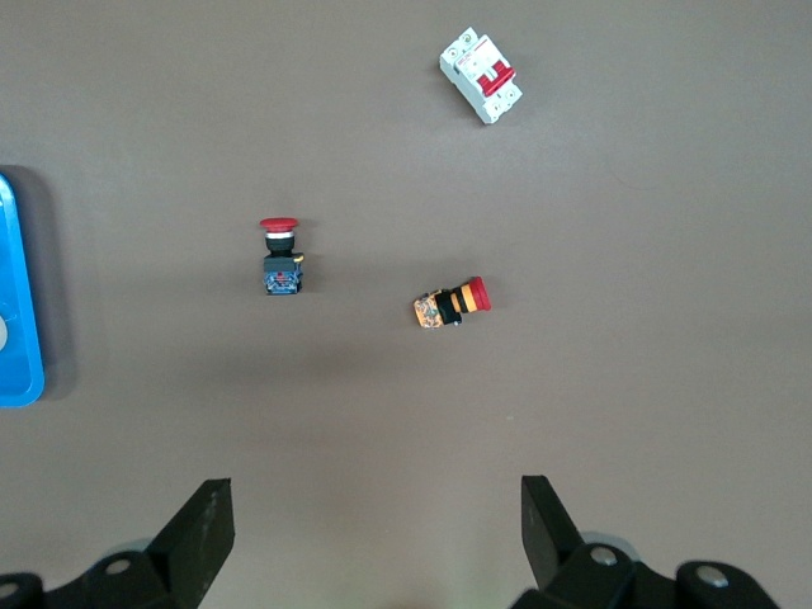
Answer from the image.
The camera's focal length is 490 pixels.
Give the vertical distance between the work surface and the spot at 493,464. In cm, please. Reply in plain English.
It's 0 cm up.
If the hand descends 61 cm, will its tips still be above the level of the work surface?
no
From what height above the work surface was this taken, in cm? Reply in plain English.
It's 53 cm up.
